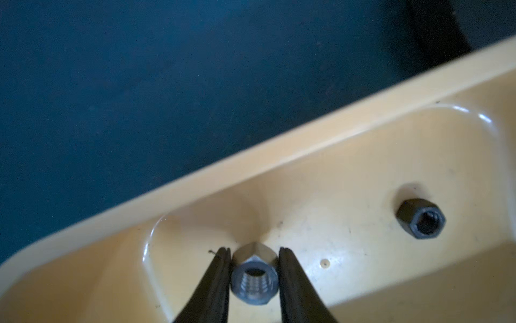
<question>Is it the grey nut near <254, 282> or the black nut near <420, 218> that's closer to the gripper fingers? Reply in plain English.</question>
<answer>Of the grey nut near <254, 282> and the black nut near <420, 218>, the one with less distance to the fingertips is the grey nut.</answer>
